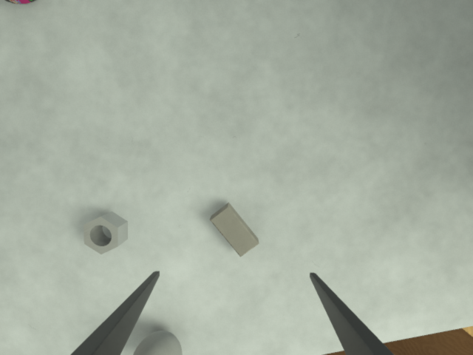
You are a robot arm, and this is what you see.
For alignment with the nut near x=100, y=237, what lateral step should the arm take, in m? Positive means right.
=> -0.159
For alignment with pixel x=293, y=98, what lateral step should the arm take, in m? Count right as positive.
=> 0.062
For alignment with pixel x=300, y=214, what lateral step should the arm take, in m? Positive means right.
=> 0.076
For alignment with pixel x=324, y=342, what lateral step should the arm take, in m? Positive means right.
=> 0.112
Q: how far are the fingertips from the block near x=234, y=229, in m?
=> 0.088
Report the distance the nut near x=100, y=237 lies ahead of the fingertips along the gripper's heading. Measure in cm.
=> 10.1
